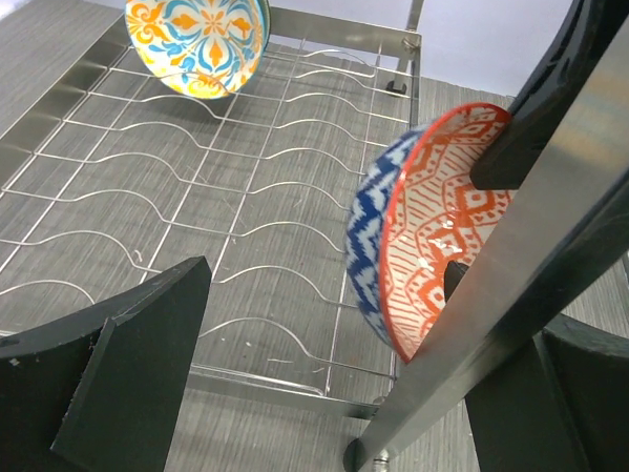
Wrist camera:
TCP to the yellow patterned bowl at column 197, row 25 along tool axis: 28.9 cm.
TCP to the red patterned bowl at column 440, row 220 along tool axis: 5.5 cm.
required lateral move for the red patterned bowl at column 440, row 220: Right.
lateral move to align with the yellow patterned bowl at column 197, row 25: 11.9 cm to the left.
